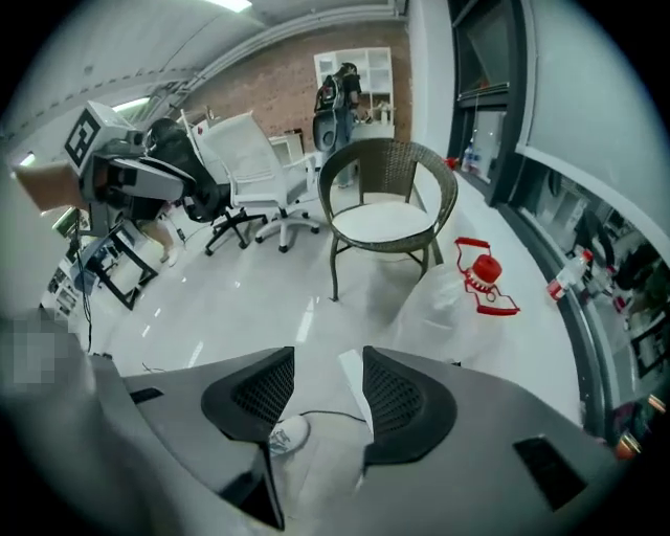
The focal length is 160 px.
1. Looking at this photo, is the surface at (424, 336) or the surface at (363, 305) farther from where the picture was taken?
The surface at (363, 305).
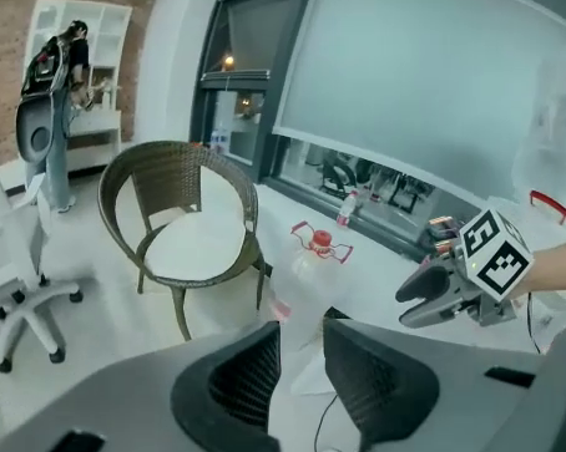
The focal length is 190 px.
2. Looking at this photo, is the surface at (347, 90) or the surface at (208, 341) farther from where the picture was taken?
The surface at (347, 90).
